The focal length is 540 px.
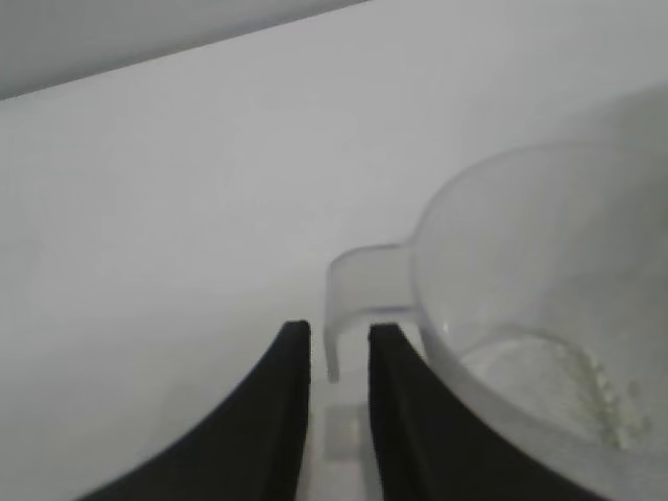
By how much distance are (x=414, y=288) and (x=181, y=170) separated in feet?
0.413

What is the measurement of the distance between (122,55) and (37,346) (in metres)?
0.216

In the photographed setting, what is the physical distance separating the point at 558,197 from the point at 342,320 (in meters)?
0.098

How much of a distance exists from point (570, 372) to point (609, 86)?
166mm

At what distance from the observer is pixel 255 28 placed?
0.358 meters

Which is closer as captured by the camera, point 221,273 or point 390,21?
point 221,273

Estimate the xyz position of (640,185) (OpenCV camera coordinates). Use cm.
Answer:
(11.5, -2.0, 20.9)

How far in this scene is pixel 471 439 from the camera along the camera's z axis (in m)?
0.075

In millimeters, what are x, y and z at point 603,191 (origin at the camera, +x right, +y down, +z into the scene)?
(101, -17, 209)

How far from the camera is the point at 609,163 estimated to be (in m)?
0.221

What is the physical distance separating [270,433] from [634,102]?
0.247 meters

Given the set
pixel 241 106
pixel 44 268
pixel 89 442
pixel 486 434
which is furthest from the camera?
pixel 241 106

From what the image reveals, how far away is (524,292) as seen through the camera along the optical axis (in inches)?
7.26

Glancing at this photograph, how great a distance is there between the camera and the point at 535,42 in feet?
0.999

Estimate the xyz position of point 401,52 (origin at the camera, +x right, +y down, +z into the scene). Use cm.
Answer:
(3.5, -10.5, 31.0)

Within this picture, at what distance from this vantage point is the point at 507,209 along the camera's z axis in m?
0.208

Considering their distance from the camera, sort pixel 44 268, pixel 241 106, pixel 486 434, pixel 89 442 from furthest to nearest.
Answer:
pixel 241 106
pixel 44 268
pixel 89 442
pixel 486 434

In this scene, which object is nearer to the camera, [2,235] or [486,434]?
[486,434]

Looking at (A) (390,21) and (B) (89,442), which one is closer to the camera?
(B) (89,442)

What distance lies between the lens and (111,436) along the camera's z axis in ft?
0.524

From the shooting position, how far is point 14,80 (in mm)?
323

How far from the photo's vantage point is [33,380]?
17.6 centimetres

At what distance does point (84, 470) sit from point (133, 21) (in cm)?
27.5
